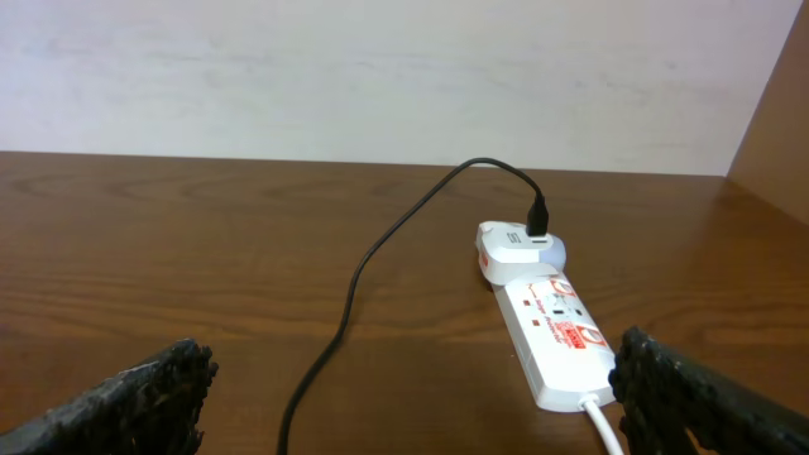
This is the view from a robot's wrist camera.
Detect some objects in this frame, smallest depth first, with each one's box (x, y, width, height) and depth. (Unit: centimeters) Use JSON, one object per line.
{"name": "white power strip", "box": [477, 221, 144, 233], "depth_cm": 27.6}
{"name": "black USB cable", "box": [277, 158, 272, 297], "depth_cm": 34.8}

